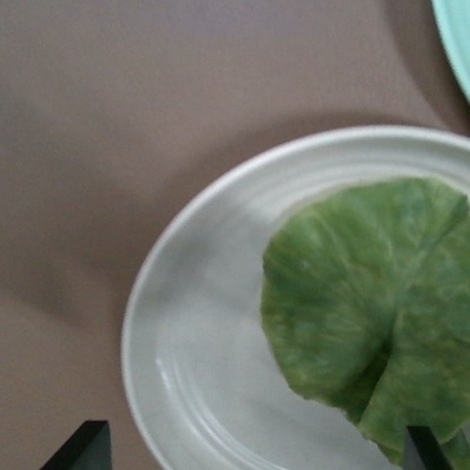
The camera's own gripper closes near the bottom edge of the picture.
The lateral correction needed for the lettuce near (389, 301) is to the right.
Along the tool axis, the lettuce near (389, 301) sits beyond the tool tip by 44 millimetres.
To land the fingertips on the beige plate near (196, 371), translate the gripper 32 millimetres left, 7 millimetres up and 61 millimetres forward.
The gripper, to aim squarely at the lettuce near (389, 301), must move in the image up.
